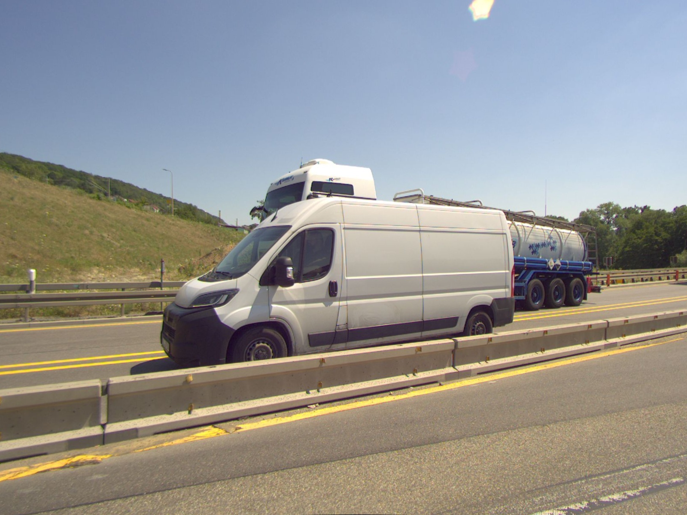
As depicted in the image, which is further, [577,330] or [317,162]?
[317,162]

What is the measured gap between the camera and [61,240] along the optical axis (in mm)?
24732

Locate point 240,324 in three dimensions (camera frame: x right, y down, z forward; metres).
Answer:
(-1.29, 0.81, 5.37)

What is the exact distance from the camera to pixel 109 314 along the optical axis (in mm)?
11216

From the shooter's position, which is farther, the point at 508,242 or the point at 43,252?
the point at 43,252

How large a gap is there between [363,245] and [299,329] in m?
1.51

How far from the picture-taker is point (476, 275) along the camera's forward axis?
7.35 meters

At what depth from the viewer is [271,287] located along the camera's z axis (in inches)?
215

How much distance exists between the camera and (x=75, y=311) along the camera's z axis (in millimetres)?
12143

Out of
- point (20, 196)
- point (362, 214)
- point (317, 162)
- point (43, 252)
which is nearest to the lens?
point (362, 214)

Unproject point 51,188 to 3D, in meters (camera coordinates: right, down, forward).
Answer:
(-25.67, -5.84, 38.31)

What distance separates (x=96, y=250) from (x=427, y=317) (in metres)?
26.8

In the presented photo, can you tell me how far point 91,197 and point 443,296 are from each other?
4786 cm

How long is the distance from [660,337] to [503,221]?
13.6 ft

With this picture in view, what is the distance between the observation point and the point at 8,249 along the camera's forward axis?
18.3m

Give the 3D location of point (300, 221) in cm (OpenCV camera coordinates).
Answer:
(-65, -53, 648)

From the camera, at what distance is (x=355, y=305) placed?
6064 millimetres

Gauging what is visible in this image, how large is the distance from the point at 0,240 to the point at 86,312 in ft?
33.8

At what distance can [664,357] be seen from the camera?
6.57 meters

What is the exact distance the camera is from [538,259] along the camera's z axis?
14.2m

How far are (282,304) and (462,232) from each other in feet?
11.5

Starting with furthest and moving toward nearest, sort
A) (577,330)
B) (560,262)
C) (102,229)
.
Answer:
(102,229) > (560,262) > (577,330)

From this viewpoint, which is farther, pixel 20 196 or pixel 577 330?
pixel 20 196
